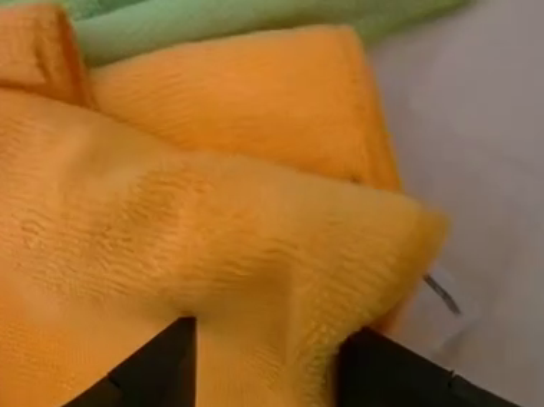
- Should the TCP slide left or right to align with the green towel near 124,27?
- Left
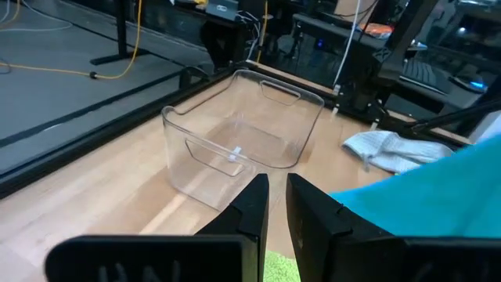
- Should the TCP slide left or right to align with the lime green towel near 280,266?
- Right
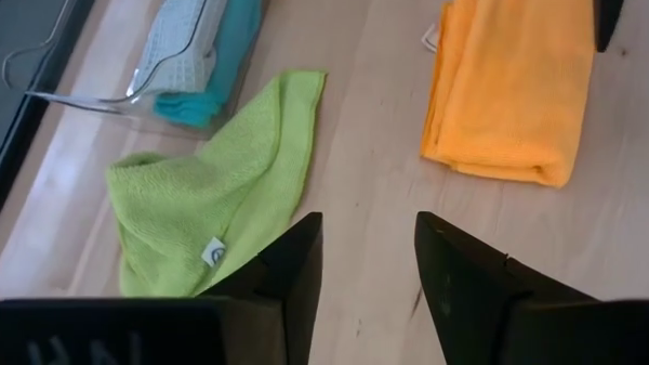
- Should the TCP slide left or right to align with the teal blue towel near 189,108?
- Left
